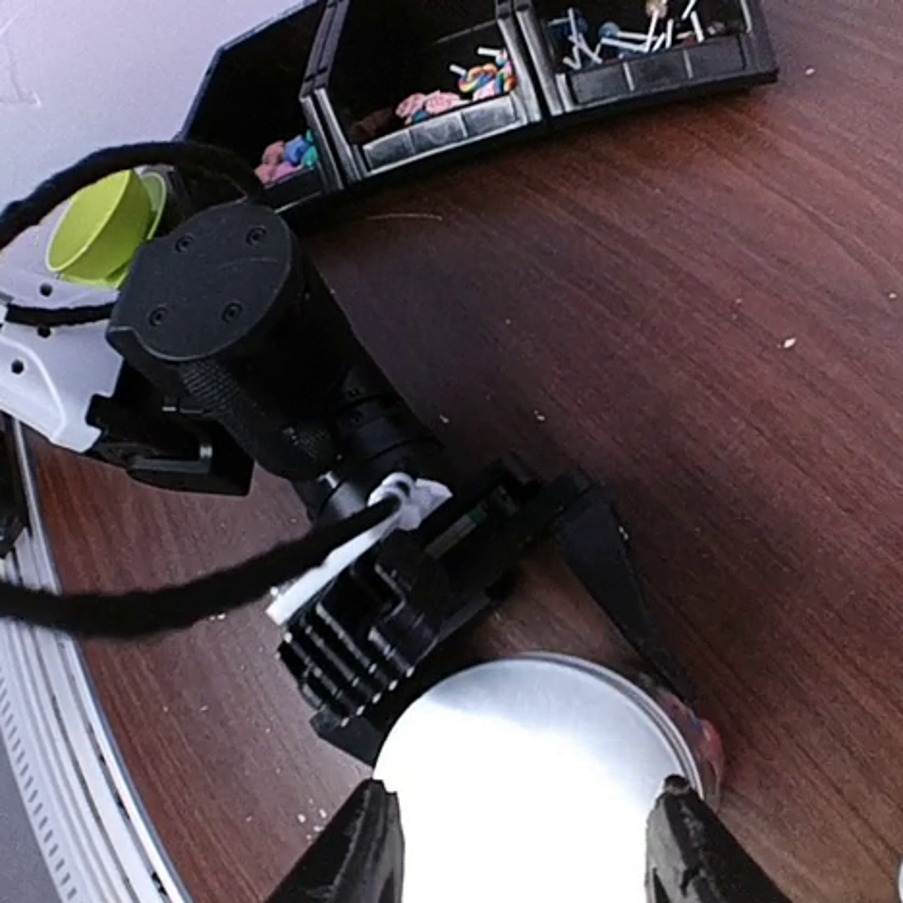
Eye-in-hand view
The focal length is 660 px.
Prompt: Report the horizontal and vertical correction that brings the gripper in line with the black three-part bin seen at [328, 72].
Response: 10.7 centimeters left and 16.1 centimeters up, roughly.

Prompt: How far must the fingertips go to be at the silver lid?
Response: That's about 5.6 centimeters.

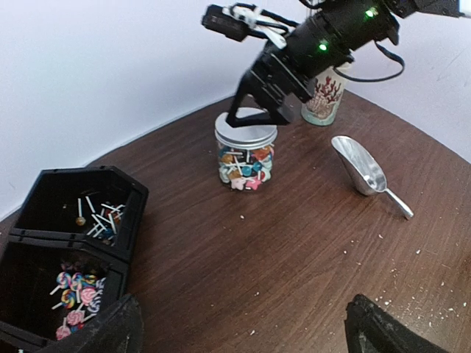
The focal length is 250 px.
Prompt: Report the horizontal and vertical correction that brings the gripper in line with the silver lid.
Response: 0.4 centimeters right and 1.2 centimeters up, roughly.

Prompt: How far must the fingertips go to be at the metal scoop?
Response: That's about 34.0 centimeters.

